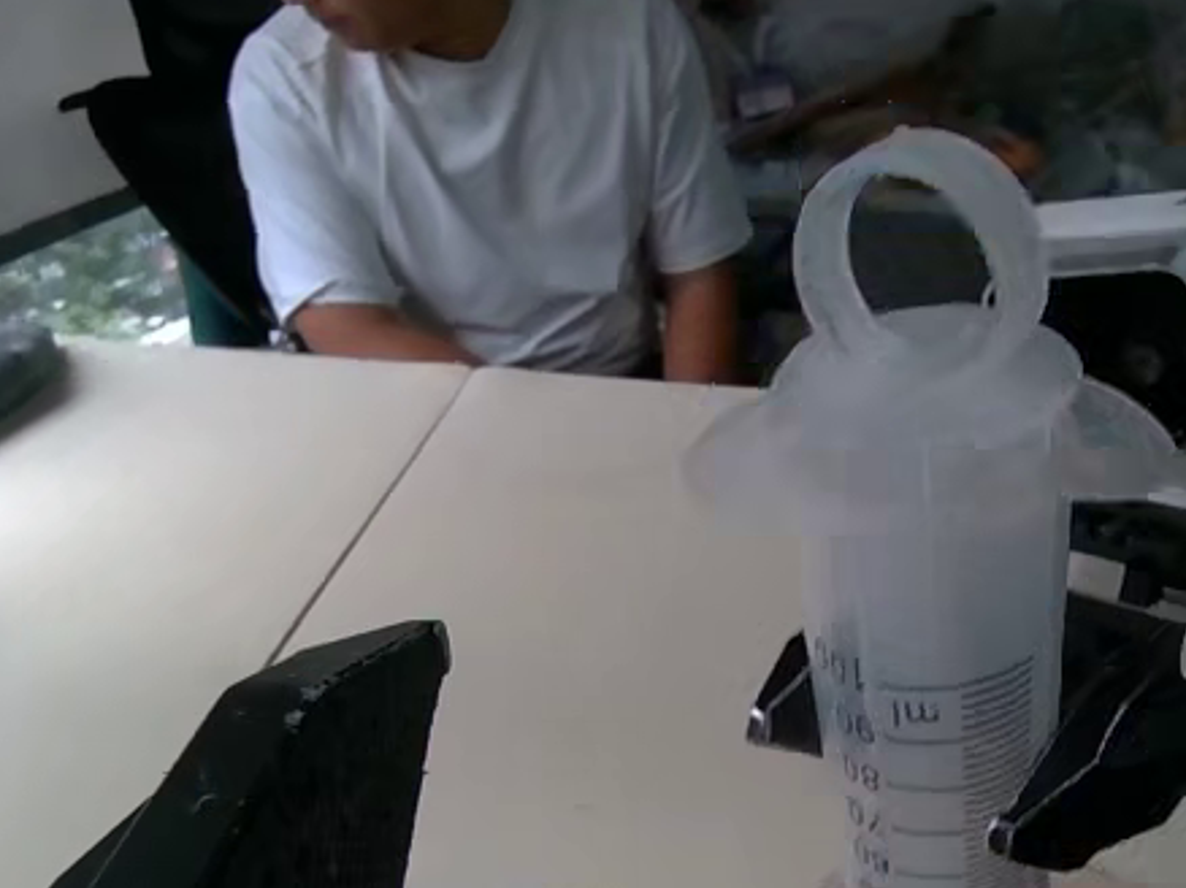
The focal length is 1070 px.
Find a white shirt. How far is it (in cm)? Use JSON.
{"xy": [488, 147], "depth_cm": 88.7}
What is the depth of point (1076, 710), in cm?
16.0
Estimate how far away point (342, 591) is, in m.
0.47
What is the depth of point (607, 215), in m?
0.93
